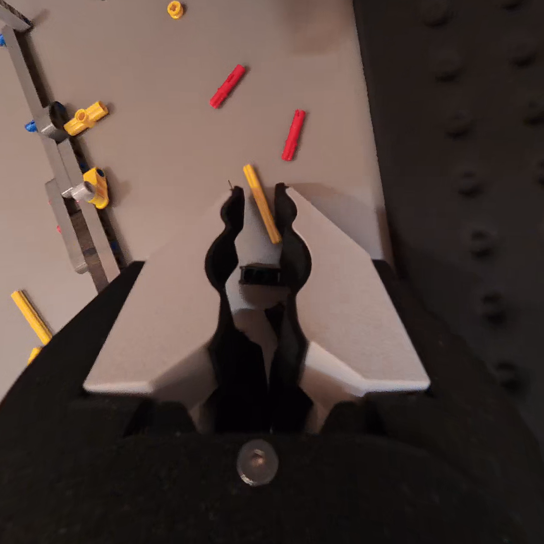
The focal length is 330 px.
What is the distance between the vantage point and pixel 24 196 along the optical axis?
0.598ft

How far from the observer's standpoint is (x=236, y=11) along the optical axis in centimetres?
15.2

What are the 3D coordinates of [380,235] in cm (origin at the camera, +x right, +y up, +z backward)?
(4.6, 1.7, -14.2)

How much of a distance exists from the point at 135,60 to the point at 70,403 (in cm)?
17.6

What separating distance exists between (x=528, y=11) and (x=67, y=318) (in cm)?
23.9

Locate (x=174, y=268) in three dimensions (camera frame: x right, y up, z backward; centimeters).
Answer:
(-2.7, 0.2, -9.3)

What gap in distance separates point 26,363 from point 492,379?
0.210 metres

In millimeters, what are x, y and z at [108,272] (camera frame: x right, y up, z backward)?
(-81, 1, -163)

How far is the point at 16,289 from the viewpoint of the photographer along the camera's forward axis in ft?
0.605

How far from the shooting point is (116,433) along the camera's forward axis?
60 mm

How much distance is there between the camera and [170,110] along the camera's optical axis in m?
0.161

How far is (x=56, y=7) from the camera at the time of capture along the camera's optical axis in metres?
0.175

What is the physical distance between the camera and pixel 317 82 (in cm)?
14.4

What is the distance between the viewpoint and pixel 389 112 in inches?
4.91

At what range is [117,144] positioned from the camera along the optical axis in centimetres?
16.8

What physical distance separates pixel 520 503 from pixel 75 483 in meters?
0.064
